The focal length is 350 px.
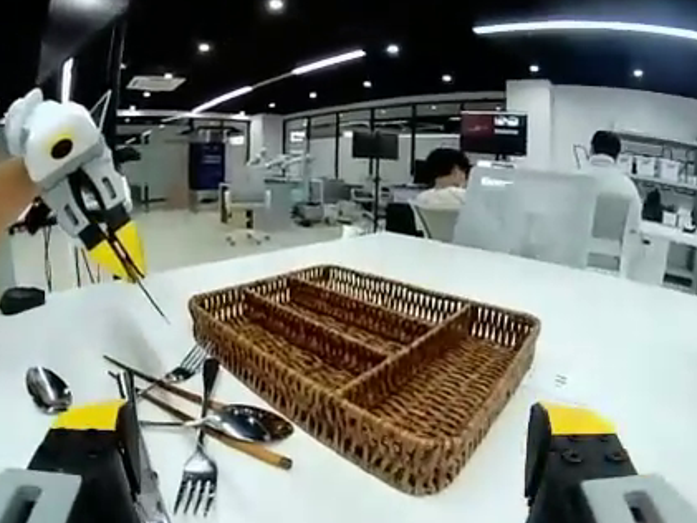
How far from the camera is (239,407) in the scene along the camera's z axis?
27.2cm

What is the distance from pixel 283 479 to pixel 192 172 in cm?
564.4

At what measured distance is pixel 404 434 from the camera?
195 millimetres

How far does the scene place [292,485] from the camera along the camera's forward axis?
21.4cm

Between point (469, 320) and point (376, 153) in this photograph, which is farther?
point (376, 153)

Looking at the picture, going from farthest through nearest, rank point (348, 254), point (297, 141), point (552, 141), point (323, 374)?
point (297, 141), point (552, 141), point (348, 254), point (323, 374)

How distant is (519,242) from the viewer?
963mm

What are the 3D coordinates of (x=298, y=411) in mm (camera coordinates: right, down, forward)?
(-39, 123, 267)

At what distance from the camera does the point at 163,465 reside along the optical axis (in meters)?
0.21

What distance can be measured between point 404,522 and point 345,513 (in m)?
0.04

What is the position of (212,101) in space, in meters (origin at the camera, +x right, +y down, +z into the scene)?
(-2.196, -2.619, 5.021)

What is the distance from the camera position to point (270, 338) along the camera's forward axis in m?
0.41

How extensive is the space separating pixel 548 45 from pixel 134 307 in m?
4.85

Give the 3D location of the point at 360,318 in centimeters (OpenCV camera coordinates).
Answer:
(1.5, 7.1, 43.6)

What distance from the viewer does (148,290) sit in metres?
0.56

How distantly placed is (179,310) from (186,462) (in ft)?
1.04

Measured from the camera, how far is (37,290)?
0.44 metres

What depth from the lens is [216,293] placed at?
431 mm

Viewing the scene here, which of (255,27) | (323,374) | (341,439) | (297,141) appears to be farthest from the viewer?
(297,141)

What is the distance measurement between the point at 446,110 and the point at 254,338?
18.551 ft

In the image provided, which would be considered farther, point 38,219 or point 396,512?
point 38,219

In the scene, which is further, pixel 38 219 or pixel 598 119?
pixel 598 119

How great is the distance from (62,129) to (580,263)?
1066 millimetres
